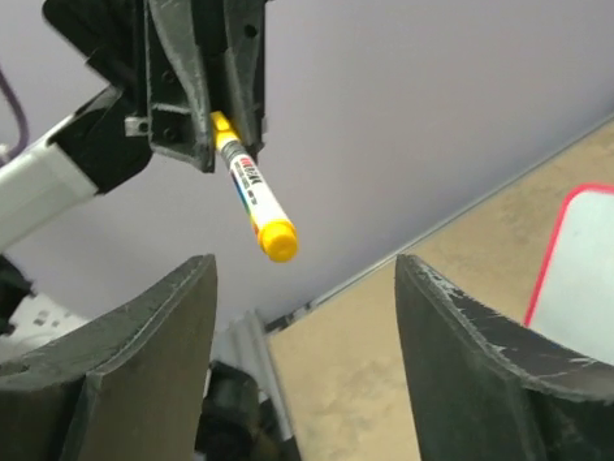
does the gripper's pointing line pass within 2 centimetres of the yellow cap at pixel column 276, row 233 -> yes
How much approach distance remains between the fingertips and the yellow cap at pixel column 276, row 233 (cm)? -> Something like 1.6 centimetres.
